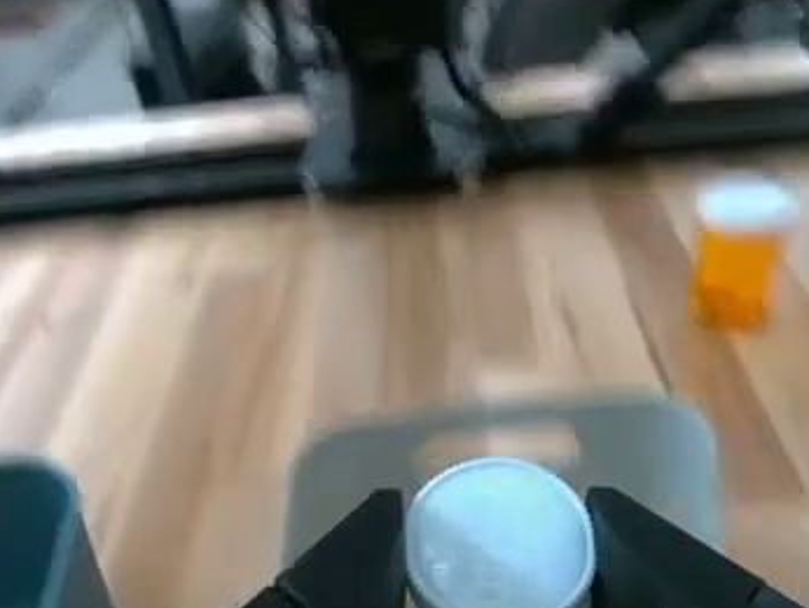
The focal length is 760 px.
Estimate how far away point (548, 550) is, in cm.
9.5
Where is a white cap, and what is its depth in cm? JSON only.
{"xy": [501, 562], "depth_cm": 9.4}
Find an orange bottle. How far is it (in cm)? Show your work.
Location: (744, 204)
Edge pixels: (739, 328), (750, 176)
Size in pixels = √((750 − 739)² + (328 − 176)²) = 152 px
Physical size ≈ 7.7 cm
Distance from the camera = focal length × physical size / size in pixels = 760 × 7.7 / 152 = 38.5 cm
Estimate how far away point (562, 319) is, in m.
0.425
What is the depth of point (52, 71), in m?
3.430
